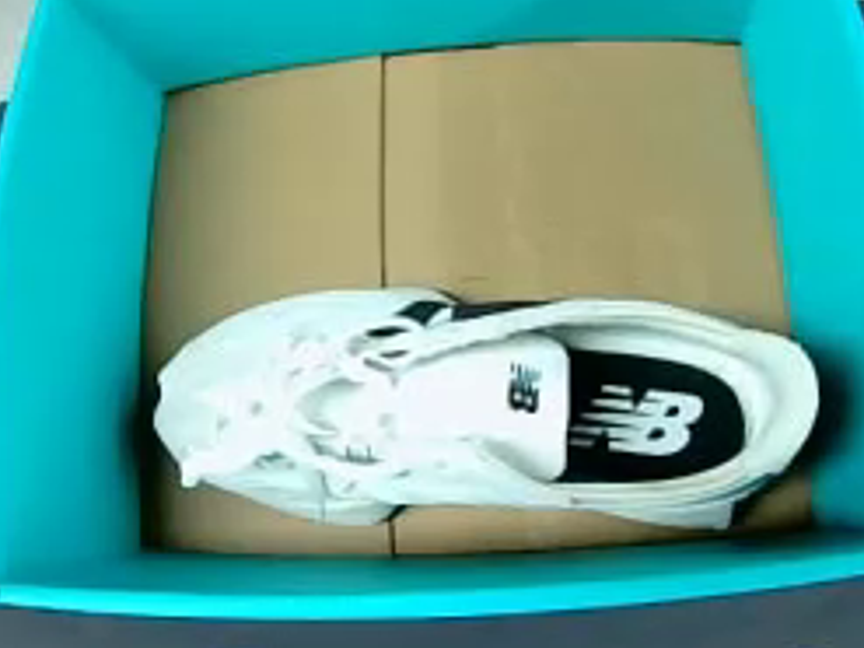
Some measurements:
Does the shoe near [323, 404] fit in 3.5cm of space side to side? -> No.
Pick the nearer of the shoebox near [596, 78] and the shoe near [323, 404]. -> The shoe.
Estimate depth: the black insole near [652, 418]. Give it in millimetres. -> 313mm.
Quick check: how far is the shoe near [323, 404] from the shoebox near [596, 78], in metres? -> 0.24m.
